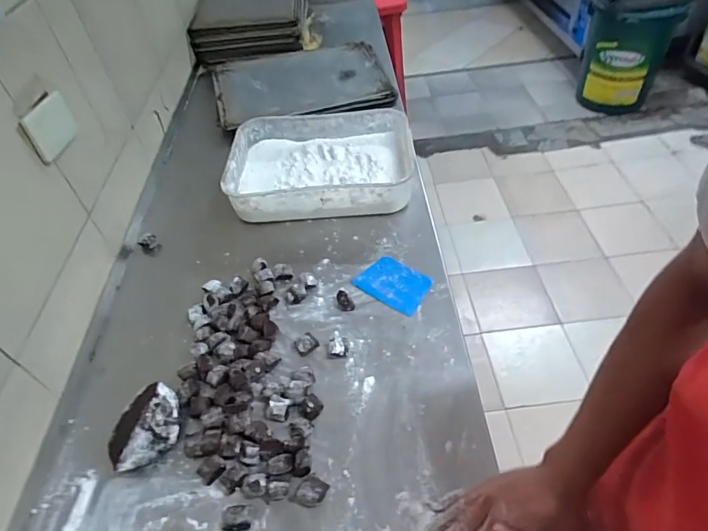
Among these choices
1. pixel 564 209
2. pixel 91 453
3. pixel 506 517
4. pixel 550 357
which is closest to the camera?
pixel 506 517

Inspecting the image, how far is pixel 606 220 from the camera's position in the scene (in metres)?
2.012

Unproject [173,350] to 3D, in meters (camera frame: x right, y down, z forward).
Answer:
(-0.296, 0.140, 0.766)

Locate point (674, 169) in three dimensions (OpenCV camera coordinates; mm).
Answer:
(1488, -445, 2126)

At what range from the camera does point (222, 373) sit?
0.704 metres

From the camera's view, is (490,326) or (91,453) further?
(490,326)

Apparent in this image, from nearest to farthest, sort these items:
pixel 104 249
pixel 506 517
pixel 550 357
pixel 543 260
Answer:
pixel 506 517, pixel 104 249, pixel 550 357, pixel 543 260

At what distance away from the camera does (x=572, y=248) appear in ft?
6.294

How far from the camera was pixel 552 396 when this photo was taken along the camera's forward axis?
1501 millimetres

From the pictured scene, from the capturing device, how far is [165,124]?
47.29 inches

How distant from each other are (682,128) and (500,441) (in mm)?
1940

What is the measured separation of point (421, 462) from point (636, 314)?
32.4 cm

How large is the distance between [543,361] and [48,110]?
5.067ft

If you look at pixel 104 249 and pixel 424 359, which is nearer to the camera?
pixel 424 359

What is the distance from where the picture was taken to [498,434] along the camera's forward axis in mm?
1455

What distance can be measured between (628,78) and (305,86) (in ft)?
6.374

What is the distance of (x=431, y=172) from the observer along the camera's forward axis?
7.477ft

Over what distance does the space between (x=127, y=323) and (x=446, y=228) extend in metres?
1.502

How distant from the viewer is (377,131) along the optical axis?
1089 millimetres

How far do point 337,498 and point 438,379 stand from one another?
0.714 ft

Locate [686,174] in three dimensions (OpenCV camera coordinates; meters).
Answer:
(1.521, -0.416, 2.095)

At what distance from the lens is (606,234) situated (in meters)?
1.955

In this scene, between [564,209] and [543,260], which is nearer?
[543,260]
